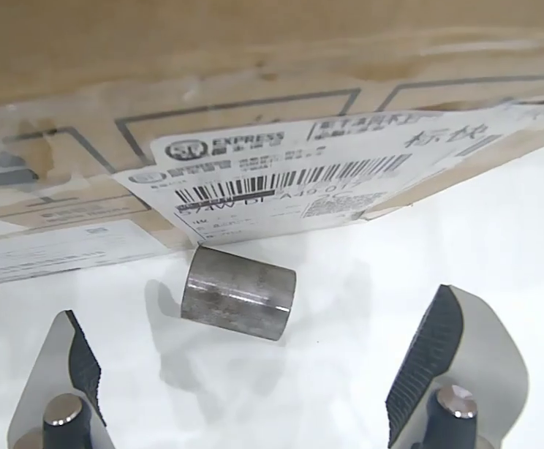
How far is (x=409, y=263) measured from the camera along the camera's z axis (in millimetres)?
202

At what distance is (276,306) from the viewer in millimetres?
158

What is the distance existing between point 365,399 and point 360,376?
0.014 m

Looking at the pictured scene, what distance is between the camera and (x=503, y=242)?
210 millimetres

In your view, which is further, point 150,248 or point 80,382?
point 150,248

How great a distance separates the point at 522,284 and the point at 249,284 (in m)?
0.170

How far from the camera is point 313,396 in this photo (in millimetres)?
187

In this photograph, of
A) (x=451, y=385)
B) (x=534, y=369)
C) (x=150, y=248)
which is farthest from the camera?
(x=534, y=369)

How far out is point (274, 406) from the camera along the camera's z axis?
0.184 m

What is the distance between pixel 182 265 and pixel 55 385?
0.107m

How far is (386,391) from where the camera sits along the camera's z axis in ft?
0.628

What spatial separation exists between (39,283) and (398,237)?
0.197 m

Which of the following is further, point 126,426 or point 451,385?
point 126,426

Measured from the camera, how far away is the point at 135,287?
0.607ft

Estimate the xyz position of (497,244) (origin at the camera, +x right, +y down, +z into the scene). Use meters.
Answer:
(0.135, 0.013, 0.210)

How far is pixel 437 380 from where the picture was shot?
77 millimetres

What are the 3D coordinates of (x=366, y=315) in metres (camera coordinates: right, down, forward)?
(0.053, 0.054, 0.196)

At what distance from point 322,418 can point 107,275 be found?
142mm

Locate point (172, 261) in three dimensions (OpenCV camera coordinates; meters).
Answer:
(-0.055, 0.022, 0.188)

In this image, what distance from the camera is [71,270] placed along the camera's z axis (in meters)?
0.182

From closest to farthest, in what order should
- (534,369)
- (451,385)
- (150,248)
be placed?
1. (451,385)
2. (150,248)
3. (534,369)

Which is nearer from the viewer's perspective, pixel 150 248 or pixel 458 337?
pixel 458 337
